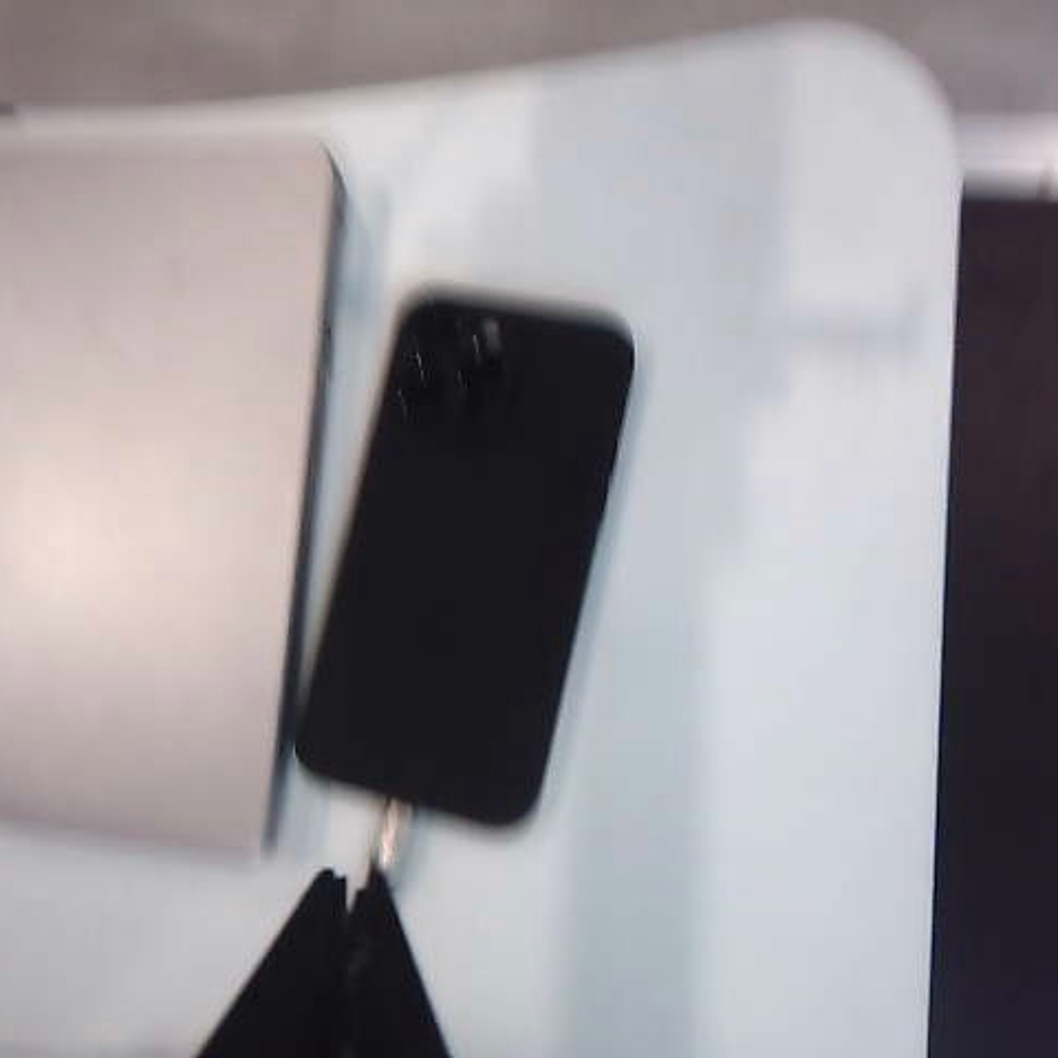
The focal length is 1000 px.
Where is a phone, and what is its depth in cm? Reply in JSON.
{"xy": [492, 450], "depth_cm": 32.1}
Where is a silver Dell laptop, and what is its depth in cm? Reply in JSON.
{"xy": [27, 362], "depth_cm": 34.9}
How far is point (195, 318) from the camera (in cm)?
33.9
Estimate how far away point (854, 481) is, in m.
0.309
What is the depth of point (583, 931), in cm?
30.4
